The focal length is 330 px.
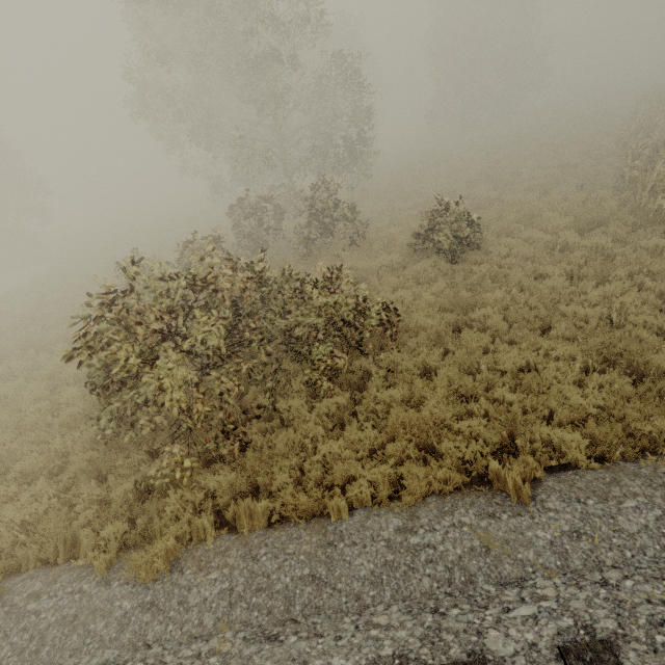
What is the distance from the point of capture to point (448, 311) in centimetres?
856

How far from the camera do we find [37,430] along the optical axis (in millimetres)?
7438

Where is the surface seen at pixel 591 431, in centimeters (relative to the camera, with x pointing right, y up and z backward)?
(368, -141, -472)

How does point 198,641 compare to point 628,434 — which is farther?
point 628,434

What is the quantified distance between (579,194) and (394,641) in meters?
15.4

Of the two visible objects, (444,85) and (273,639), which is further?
(444,85)

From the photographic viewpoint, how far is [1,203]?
30.7m

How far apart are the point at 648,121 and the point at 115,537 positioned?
2763cm

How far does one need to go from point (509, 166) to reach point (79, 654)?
2528 centimetres

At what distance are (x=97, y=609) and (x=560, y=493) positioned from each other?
588 centimetres

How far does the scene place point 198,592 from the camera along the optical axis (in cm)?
400

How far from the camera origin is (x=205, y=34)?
53.6ft

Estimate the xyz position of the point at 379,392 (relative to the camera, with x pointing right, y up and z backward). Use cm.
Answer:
(89, -112, -625)

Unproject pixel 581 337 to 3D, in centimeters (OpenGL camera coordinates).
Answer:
(477, -9, -637)

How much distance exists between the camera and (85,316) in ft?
17.0

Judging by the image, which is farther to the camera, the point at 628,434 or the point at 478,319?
the point at 478,319

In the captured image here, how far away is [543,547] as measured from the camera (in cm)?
363

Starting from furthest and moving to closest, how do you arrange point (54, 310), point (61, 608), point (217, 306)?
point (54, 310)
point (217, 306)
point (61, 608)

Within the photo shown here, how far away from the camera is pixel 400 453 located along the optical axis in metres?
5.22

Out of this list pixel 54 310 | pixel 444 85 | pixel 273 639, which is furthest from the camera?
pixel 444 85

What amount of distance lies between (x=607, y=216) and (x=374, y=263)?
765 centimetres

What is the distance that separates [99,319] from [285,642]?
4723 millimetres

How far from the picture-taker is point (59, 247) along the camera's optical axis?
1300 inches
